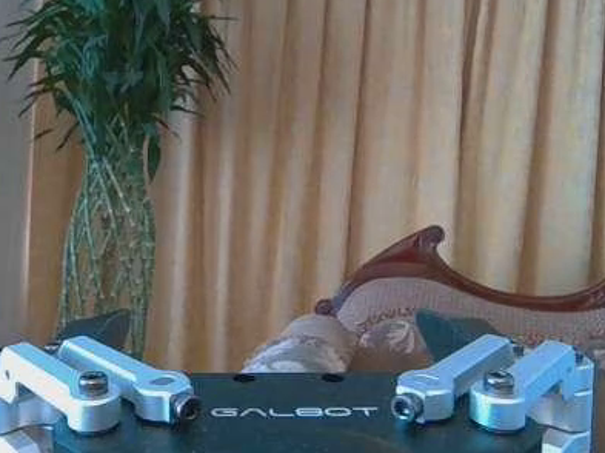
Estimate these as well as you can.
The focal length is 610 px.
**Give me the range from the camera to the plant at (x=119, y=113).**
1.89 m

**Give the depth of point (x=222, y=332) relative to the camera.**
2.55 m

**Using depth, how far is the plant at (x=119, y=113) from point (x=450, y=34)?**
1.31 m

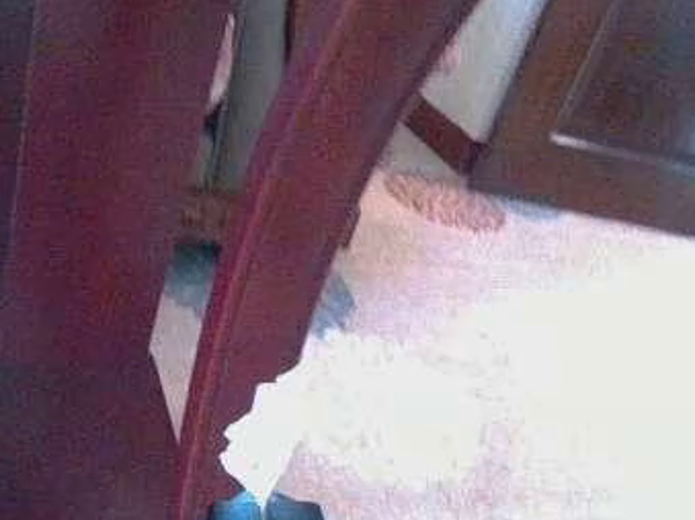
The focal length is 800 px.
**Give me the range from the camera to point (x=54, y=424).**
0.81 m

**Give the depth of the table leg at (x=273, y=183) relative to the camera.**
0.48 m

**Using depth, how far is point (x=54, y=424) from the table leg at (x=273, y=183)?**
0.48 m

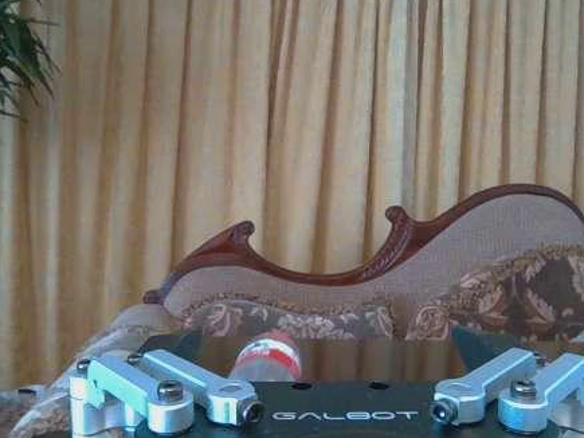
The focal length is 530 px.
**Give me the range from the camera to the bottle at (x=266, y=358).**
0.49 m

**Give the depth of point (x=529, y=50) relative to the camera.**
2.56 m

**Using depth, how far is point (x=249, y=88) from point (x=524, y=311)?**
1.47 m

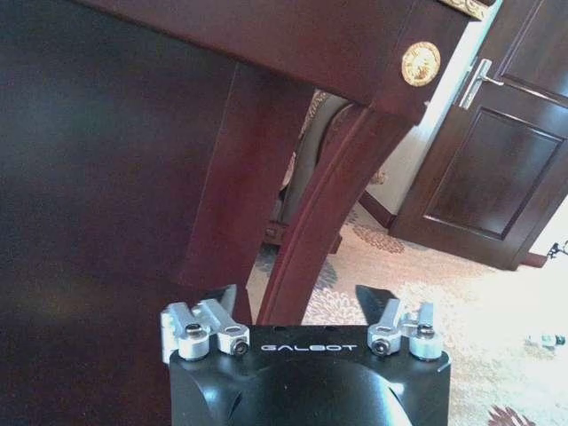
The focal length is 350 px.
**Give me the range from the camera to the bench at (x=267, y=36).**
0.32 m

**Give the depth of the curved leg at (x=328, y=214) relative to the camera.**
0.49 m

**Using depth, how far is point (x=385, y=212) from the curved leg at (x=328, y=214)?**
1.73 m

